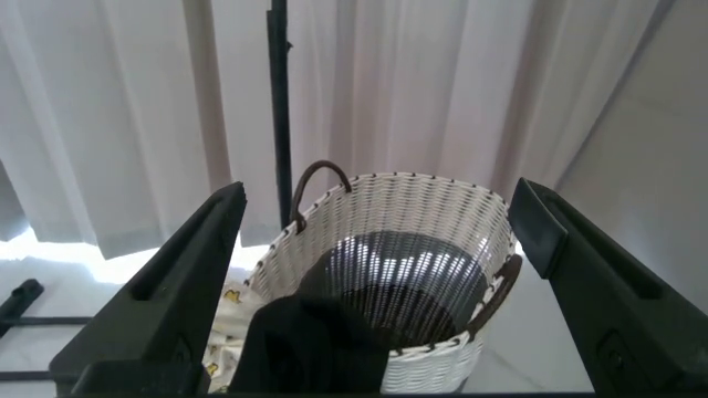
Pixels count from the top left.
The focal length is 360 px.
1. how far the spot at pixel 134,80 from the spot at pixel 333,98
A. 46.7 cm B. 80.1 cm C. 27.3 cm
A
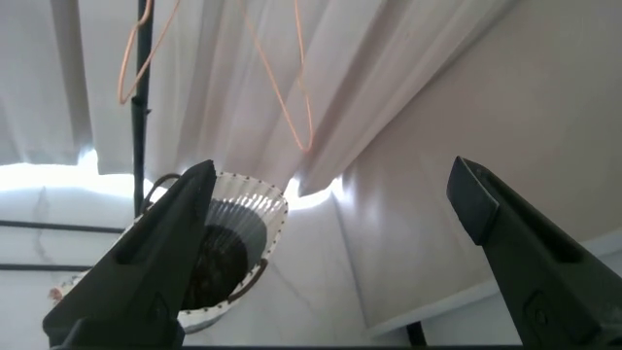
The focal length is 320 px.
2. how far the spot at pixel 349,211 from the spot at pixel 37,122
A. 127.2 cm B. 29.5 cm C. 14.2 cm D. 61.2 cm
A
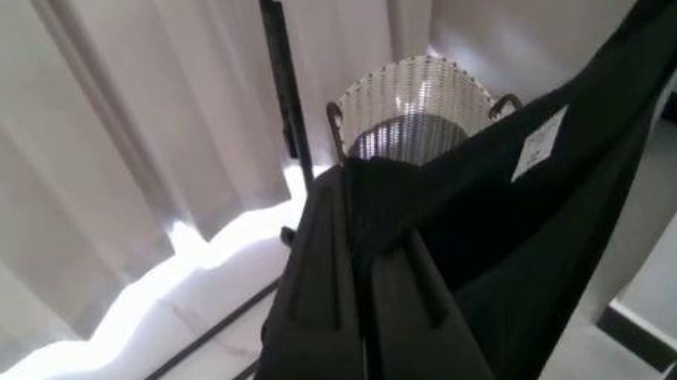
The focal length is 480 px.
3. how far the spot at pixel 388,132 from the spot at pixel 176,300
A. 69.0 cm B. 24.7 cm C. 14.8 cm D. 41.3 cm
A
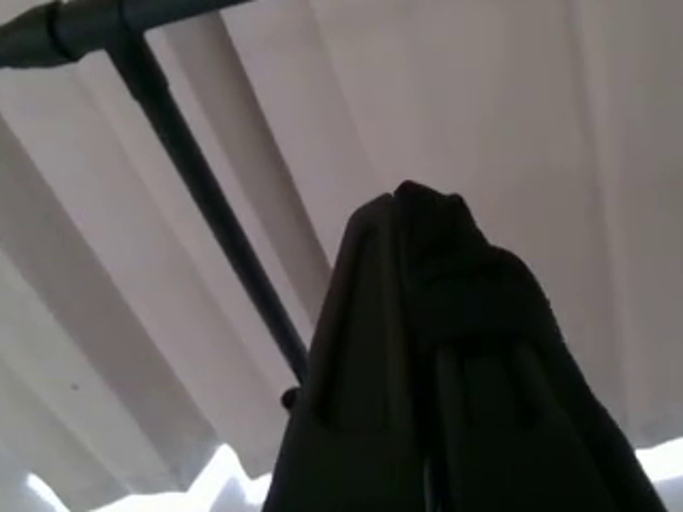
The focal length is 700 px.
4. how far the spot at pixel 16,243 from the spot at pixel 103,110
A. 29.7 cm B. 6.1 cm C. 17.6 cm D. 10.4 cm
A
